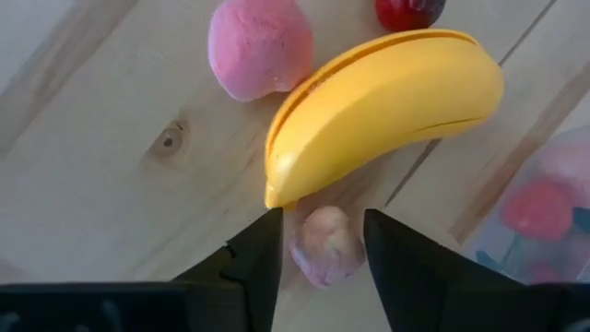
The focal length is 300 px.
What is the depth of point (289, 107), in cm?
9.6
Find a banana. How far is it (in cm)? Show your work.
Pixel: (383, 105)
Endpoints: (265, 149), (487, 55)
Size in pixels = √((487 - 265)² + (149 - 55)²) = 241 px
Physical size ≈ 7.8 cm
Depth = focal length × physical size / size in pixels = 300 × 7.8 / 241 = 9.7 cm
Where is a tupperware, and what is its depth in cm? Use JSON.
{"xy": [553, 221], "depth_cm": 12.6}
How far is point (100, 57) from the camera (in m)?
0.10
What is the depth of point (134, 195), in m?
0.11
